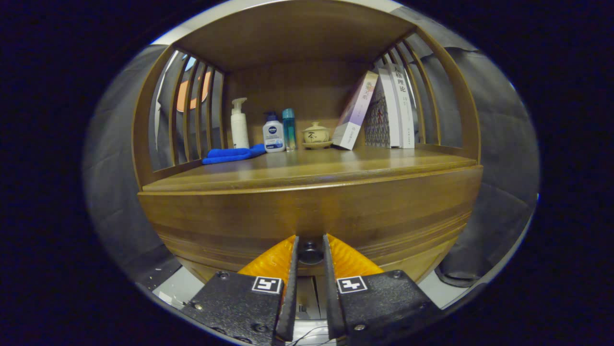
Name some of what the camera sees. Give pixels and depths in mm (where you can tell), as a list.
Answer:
- folded blue cloth [232, 154]: 330 mm
- white pump bottle [238, 123]: 378 mm
- white-and-blue bottle [272, 136]: 426 mm
- countertop [312, 168]
- lidded teacup [316, 134]: 390 mm
- small dark round knob [310, 250]: 115 mm

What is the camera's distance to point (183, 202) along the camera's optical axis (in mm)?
123

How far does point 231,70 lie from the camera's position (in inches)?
14.56

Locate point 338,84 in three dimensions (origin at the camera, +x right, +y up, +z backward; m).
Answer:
(0.090, 0.337, -0.417)

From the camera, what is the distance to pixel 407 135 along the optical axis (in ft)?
1.00

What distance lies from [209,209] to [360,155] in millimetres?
218

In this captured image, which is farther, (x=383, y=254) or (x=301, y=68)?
(x=301, y=68)

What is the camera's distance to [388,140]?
0.32 m

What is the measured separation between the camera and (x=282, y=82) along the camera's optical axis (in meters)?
0.41

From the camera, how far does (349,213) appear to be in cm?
12.8

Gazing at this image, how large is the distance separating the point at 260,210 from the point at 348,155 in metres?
0.17

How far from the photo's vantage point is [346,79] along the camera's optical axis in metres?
0.41

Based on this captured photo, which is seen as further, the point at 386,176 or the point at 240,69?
the point at 240,69

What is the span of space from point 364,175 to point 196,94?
471mm

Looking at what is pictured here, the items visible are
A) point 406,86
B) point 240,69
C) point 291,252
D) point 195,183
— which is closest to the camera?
point 291,252

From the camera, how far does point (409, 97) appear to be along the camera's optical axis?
288 millimetres

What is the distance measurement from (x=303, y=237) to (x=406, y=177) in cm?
11.4

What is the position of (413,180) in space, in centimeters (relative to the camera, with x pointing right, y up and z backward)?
(9.5, -0.6, -12.0)
